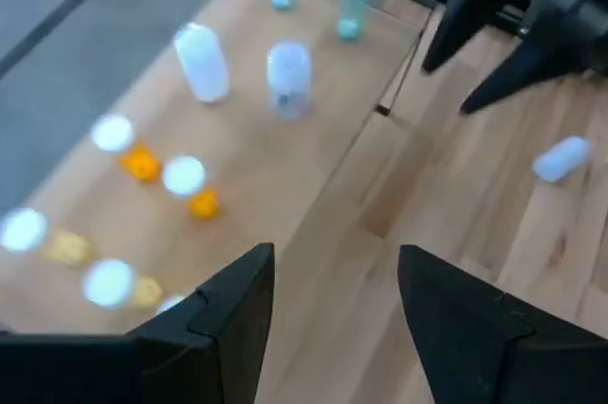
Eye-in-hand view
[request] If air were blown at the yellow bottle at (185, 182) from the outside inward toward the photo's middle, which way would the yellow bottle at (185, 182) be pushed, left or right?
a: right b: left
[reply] a
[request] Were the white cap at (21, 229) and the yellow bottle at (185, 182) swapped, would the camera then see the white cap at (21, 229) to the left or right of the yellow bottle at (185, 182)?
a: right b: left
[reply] a
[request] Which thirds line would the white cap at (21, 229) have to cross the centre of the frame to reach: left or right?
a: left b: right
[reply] b
